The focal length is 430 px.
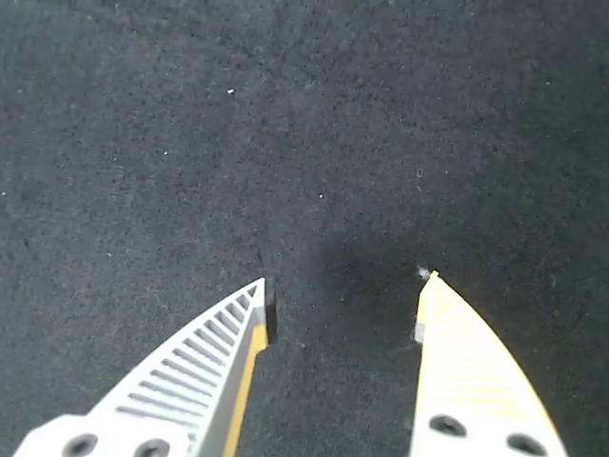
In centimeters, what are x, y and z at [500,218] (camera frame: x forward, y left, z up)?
(16.1, -7.6, 0.2)

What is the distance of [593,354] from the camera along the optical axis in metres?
0.160

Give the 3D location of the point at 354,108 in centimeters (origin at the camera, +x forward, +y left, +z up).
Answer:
(16.3, -2.3, 4.3)

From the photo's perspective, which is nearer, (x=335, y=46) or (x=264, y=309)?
(x=264, y=309)

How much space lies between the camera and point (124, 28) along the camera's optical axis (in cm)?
16.6

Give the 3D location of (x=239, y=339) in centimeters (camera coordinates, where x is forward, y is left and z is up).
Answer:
(10.2, 1.3, -2.7)

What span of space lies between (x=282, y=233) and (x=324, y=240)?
0.054ft

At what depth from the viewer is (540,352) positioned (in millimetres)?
161

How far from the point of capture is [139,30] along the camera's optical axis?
165mm

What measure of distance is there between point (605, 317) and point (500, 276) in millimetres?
42

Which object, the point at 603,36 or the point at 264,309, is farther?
the point at 603,36

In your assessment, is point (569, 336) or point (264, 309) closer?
point (264, 309)

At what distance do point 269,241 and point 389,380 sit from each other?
2.71 inches

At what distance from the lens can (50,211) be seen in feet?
0.546

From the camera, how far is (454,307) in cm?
11.5

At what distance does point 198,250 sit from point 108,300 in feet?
0.128

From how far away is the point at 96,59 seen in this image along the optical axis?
0.544ft

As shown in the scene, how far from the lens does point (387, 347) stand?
0.163 metres

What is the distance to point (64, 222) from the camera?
166mm

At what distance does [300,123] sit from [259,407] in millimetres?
108

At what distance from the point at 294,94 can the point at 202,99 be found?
0.035 metres
